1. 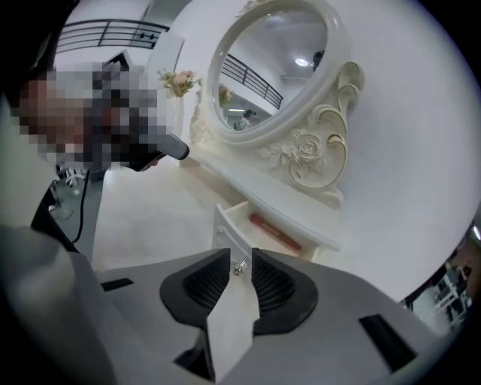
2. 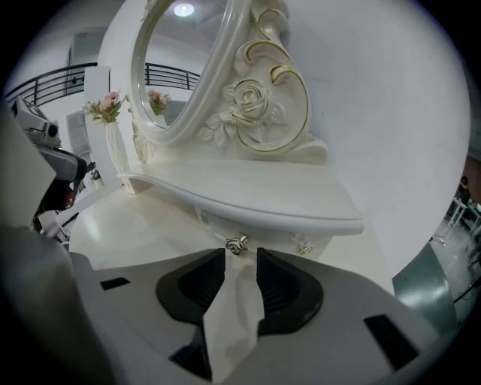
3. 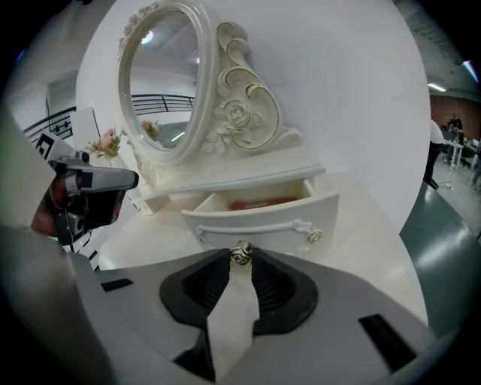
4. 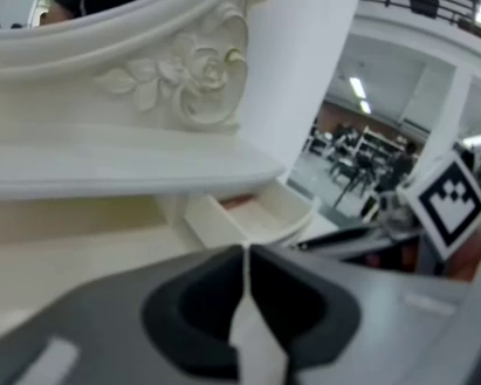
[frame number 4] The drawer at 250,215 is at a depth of 26.8 centimeters.
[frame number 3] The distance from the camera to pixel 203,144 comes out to 28.7 centimeters.
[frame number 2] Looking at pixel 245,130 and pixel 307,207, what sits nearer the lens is pixel 307,207.
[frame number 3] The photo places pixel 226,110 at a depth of 20.8 centimeters.
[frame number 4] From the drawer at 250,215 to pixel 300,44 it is 43.2 centimeters.
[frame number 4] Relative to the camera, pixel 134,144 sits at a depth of 17.2 centimeters.
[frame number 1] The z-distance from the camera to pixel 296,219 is 15.6 centimeters.
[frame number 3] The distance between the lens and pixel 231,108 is 20.2 centimeters.
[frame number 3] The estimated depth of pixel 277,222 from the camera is 9.9 centimeters.
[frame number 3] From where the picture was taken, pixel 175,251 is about 20.9 centimeters away.
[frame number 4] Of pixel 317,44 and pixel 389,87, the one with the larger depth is pixel 389,87.
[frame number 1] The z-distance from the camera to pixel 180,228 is 21.6 centimeters.
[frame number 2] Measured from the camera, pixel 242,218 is 8.0 centimeters away.
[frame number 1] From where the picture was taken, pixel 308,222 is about 15.5 centimeters away.
